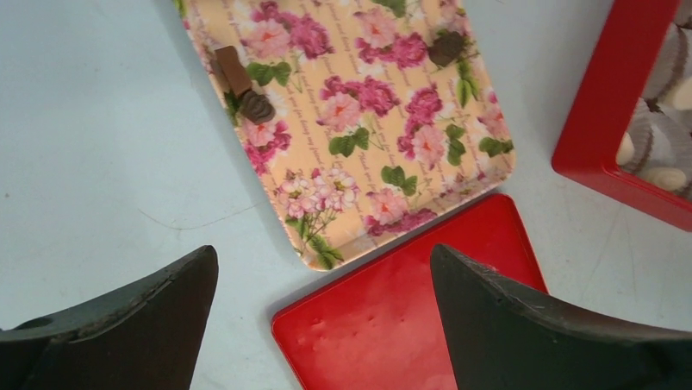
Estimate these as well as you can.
Input: Is the red box at (x=639, y=17) at a distance of less than 200 millimetres from the tips of the gripper fingers? Return a boolean.
Output: False
Input: my fingertips and the red lid: how far apart? Tell me briefly.
Output: 212 millimetres away.
Input: The distance from the gripper fingertips to the floral tray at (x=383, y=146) is what? Tell me briefly.
Output: It measures 192 millimetres.
